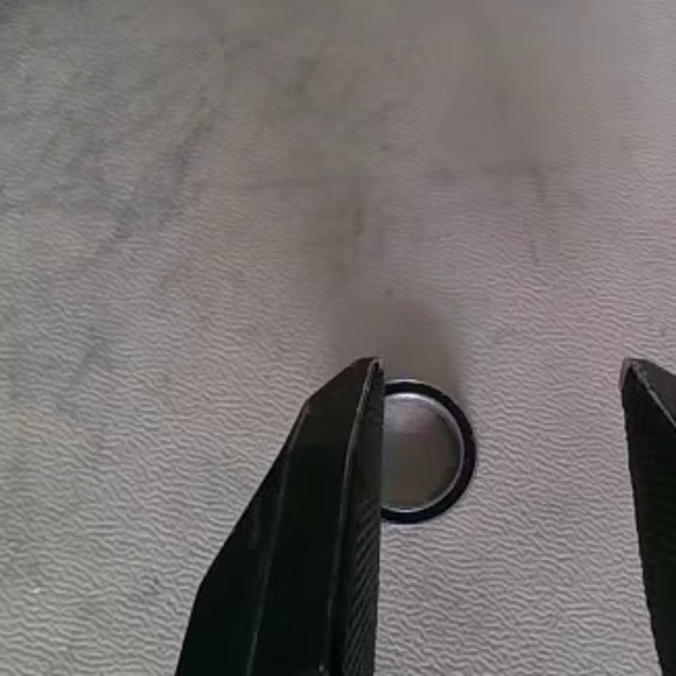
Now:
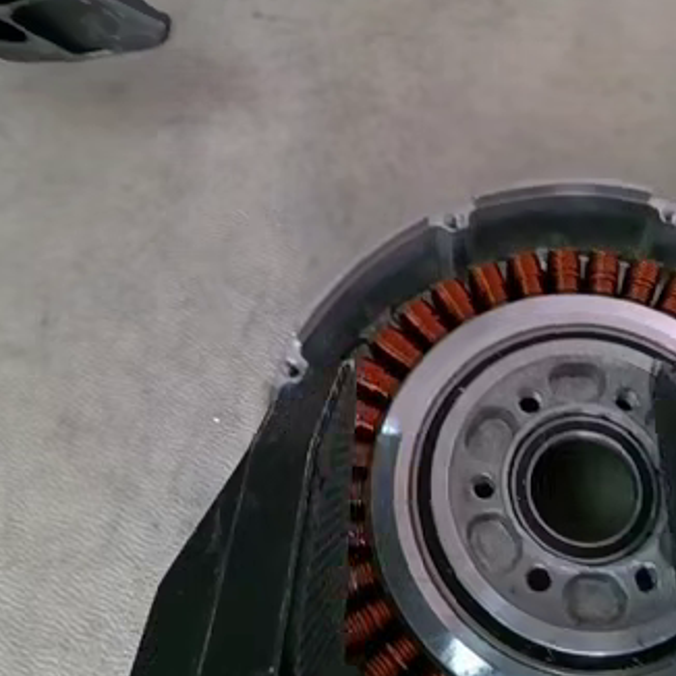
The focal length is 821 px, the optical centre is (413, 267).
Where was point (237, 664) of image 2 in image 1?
on the gripper
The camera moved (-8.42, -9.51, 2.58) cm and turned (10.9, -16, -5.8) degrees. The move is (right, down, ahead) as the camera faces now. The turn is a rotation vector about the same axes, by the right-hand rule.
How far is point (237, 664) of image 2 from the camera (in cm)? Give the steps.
Same point in image 1: it moves with the camera, so can't triangulate
Estimated depth ≈ 5.8 cm
